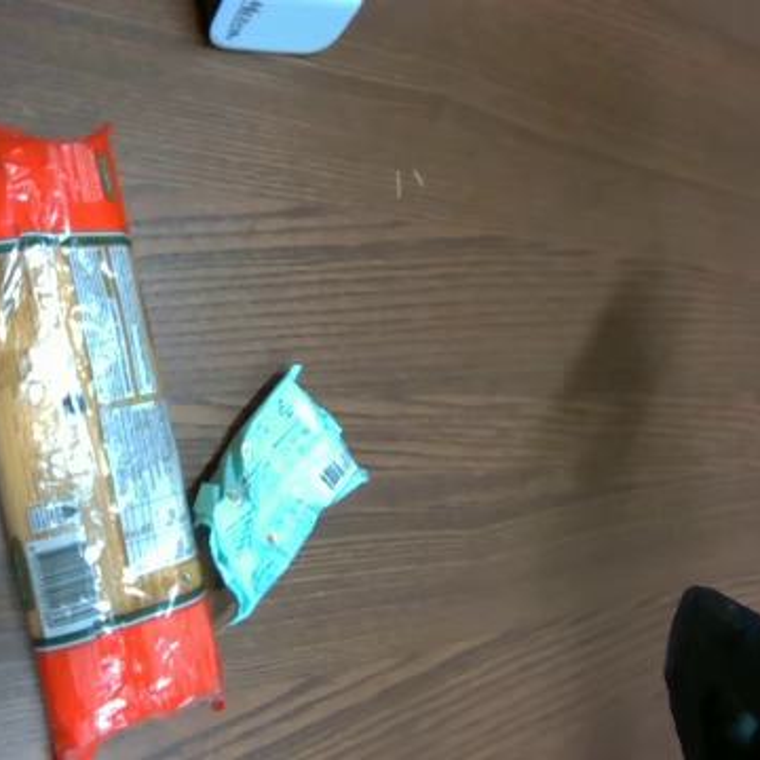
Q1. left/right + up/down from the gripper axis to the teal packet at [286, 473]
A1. 0.005 metres left / 0.137 metres down

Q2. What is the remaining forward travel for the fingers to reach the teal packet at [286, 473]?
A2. 0.243 metres

